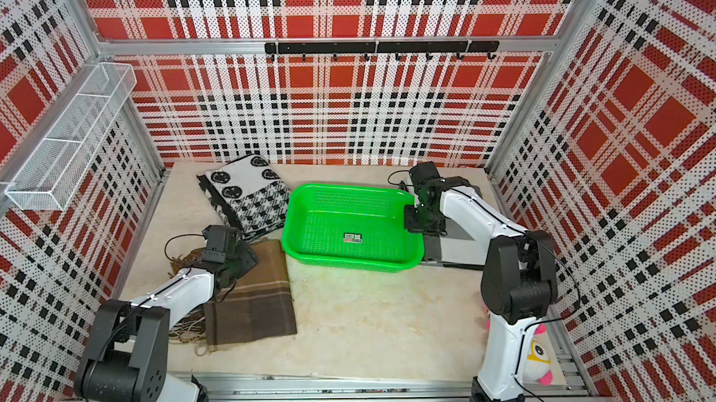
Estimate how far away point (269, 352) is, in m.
0.853
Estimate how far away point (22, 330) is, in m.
0.688
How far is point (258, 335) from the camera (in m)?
0.848
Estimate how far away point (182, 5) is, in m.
0.849
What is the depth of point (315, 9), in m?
0.861
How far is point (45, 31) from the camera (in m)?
0.756
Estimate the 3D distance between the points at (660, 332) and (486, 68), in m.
0.725
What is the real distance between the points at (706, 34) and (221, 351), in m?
1.115
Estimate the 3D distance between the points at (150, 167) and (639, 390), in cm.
141.4
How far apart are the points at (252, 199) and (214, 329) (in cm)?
40.1
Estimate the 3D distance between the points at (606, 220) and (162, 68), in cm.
117.0
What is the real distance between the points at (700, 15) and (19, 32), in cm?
124.3
